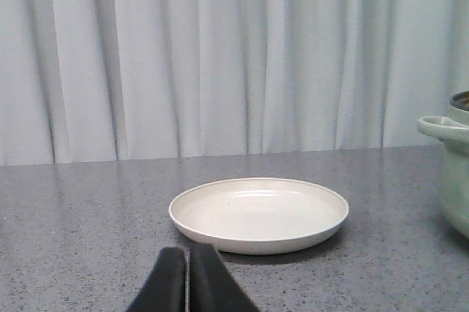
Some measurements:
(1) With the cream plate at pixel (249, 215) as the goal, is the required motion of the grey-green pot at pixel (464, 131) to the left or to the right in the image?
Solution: left
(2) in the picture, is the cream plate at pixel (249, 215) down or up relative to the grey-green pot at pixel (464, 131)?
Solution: down
